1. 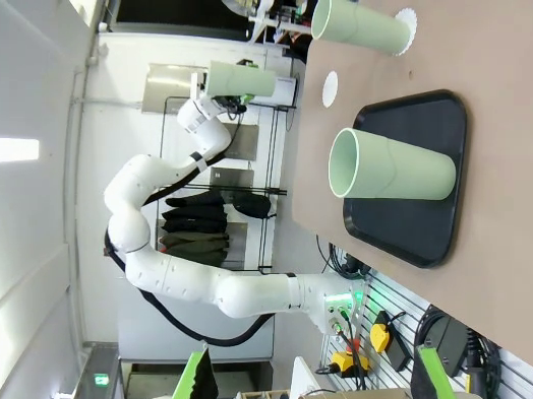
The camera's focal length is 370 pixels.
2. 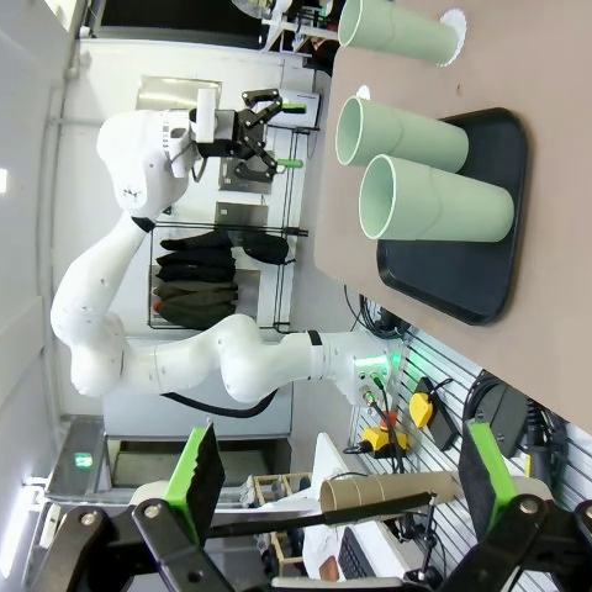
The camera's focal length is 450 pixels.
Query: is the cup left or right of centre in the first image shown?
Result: Right.
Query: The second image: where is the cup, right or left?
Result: Right.
